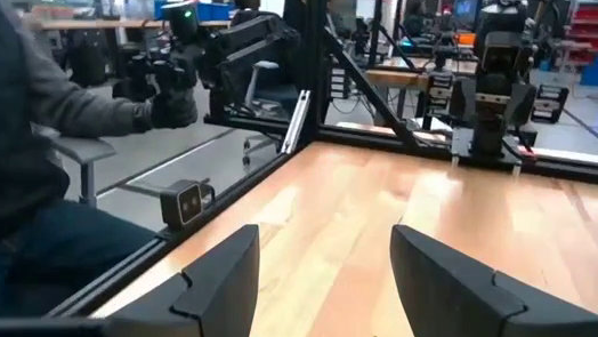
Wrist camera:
What's the camera depth reading for the surface at (570, 222)? Don't use digits.
Fifty-two centimetres.
Which sits closer to the camera, the surface at (503, 158) or the surface at (80, 58), in this frame?
The surface at (503, 158).
From where the camera stands, is the surface at (74, 9) or the surface at (65, 119) closer?
The surface at (65, 119).
From the camera's point of view, how much farther is the surface at (329, 65) than the surface at (466, 181)? Don't use digits.
Fifteen centimetres.
Not the pixel distance, the real one: how far is the surface at (80, 58) from the surface at (570, 222)? Don't use digits.
Four hundred three centimetres.
